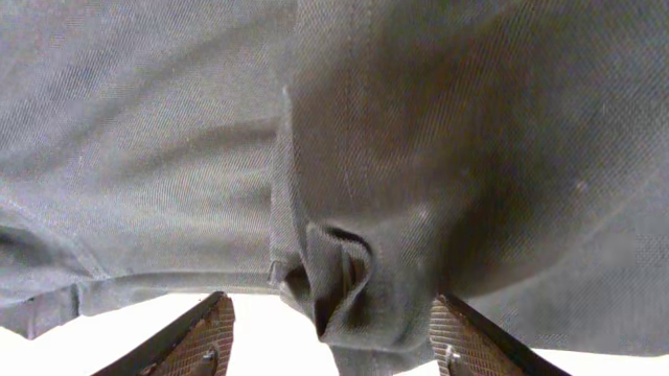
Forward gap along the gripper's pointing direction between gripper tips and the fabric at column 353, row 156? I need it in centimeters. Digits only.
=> 2.8
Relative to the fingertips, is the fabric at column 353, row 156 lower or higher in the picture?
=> higher
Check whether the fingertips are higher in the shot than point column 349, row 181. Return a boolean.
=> false
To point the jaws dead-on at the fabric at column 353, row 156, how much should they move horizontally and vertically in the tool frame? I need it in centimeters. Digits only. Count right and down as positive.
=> [0.7, -3.6]
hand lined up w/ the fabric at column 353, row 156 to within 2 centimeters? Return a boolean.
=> false
